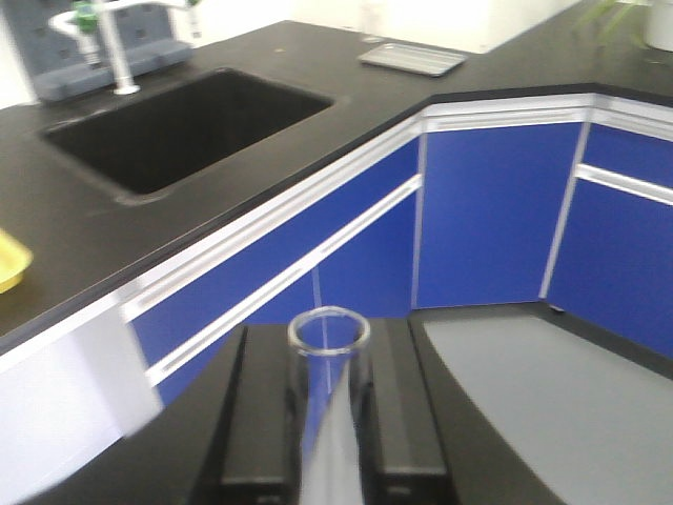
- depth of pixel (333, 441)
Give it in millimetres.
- Approximately 102 millimetres.
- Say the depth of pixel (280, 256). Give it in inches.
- 38.3 inches, roughly.
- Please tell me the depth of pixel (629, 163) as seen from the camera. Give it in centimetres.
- I'd estimate 120.5 centimetres.
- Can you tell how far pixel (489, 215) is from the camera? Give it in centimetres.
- That's 136.5 centimetres.
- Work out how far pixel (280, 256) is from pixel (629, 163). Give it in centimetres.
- 84.3 centimetres
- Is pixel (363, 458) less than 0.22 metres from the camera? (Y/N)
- Y
